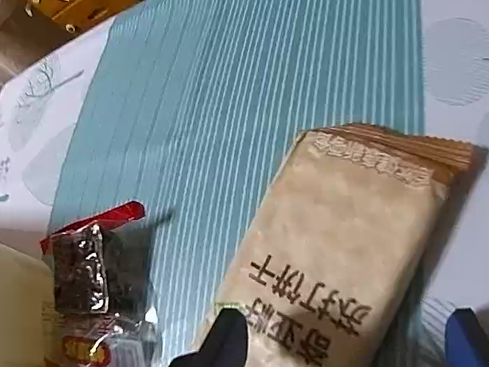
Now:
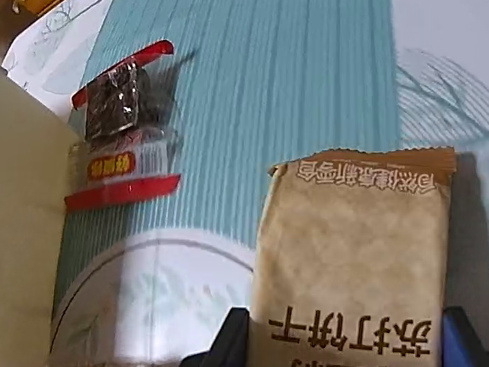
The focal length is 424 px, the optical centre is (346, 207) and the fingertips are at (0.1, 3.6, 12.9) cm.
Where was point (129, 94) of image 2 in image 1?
[95, 272]
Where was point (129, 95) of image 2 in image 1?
[95, 274]
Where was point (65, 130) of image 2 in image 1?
[38, 276]
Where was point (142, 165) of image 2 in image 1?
[118, 361]
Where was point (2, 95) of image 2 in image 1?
out of view
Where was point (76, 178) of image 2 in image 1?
[52, 345]
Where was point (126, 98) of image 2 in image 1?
[93, 277]
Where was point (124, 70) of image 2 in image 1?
[89, 237]
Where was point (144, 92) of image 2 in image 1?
[114, 264]
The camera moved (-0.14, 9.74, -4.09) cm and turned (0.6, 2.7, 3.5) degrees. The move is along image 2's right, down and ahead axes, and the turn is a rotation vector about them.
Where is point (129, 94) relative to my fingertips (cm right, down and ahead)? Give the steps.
In image 1: (95, 272)
Lens distortion: too large to triangulate
Depth ≈ 20.0 cm
Right of the camera ≈ -11.6 cm
Down from the camera ≈ -6.1 cm
Offset = (right, down, depth) - fingertips = (-11.6, -6.1, 20.0) - (0.1, 3.6, 12.9) = (-11.7, -9.7, 7.1) cm
Between the fingers? no
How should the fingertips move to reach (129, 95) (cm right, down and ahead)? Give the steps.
In image 1: (95, 274)
Lens distortion: too large to triangulate
Depth ≈ 20.0 cm
Right of the camera ≈ -11.6 cm
Down from the camera ≈ -6.0 cm
Offset = (right, down, depth) - fingertips = (-11.6, -6.0, 20.0) - (0.1, 3.6, 12.9) = (-11.7, -9.6, 7.1) cm
Between the fingers? no
